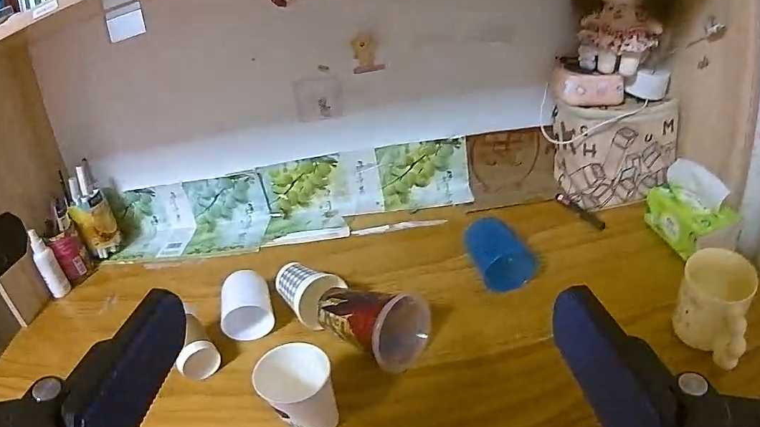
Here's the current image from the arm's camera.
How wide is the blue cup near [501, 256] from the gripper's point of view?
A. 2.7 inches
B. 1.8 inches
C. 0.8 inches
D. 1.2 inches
A
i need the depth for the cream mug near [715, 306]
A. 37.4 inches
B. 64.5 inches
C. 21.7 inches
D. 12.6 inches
D
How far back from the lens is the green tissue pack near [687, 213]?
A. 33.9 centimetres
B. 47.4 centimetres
B
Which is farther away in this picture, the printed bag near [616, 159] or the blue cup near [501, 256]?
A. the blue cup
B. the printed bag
B
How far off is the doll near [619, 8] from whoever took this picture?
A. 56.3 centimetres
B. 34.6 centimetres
A
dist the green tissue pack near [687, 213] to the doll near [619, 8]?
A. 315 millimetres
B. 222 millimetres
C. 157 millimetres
A
